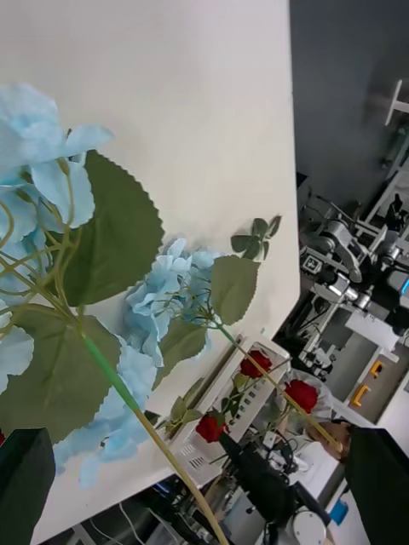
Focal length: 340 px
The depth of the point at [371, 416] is 5.37 m.
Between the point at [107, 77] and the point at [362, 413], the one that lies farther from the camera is the point at [362, 413].
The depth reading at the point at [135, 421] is 0.30 m.
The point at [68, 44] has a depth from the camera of 0.19 m.
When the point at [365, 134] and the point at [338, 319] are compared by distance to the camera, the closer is the point at [338, 319].
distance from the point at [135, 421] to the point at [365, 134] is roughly 4.29 m
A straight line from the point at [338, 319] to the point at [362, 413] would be 3.19 m long.
